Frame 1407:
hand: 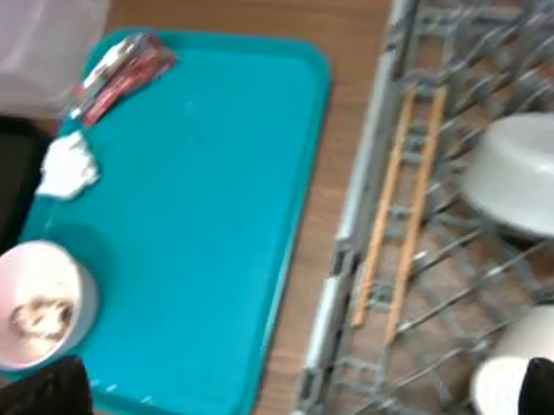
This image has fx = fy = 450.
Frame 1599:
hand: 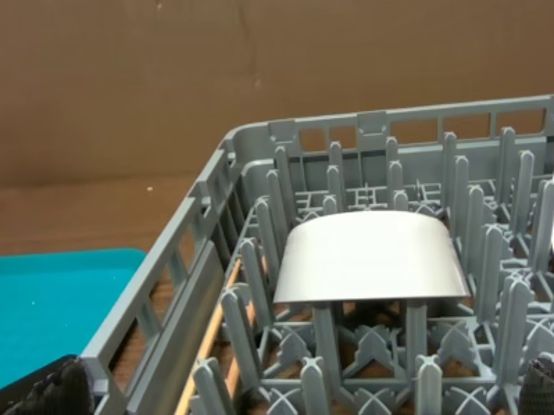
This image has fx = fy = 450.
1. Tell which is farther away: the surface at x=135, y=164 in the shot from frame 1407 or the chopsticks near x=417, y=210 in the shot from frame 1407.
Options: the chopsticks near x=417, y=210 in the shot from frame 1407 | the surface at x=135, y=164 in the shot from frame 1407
the surface at x=135, y=164 in the shot from frame 1407
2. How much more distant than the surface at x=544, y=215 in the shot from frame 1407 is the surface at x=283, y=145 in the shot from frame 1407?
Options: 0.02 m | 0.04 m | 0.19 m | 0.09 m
0.19 m
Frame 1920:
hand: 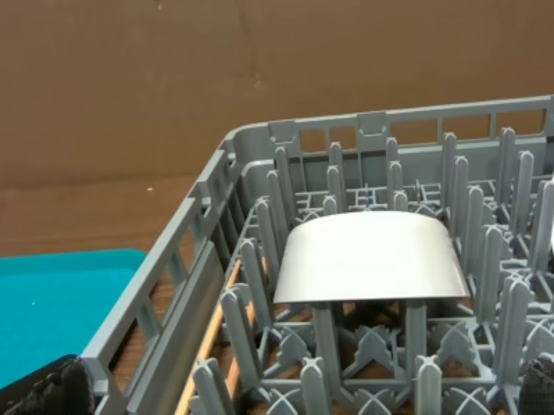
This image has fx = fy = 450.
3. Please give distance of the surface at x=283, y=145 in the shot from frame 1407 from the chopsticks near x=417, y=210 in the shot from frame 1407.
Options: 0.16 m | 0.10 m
0.16 m
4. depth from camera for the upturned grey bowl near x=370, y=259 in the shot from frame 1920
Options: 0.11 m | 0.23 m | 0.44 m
0.23 m
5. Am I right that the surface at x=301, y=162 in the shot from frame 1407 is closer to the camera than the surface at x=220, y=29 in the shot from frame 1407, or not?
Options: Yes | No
Yes
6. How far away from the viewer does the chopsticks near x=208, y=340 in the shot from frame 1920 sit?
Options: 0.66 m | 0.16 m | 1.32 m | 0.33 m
0.33 m
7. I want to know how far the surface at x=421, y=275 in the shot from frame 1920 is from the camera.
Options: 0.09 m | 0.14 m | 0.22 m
0.22 m
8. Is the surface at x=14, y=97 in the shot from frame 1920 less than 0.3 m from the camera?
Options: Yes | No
No
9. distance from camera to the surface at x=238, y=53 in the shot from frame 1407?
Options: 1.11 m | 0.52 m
0.52 m
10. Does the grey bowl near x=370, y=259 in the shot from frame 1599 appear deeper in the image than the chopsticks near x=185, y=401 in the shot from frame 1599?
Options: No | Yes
No
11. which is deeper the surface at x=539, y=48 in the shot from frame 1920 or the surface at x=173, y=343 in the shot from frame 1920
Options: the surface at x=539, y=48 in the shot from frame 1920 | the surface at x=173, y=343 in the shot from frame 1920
the surface at x=539, y=48 in the shot from frame 1920
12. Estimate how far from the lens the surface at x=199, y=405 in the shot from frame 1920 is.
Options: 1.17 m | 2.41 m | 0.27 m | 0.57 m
0.27 m
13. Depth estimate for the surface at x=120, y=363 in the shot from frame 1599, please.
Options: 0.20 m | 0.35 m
0.35 m
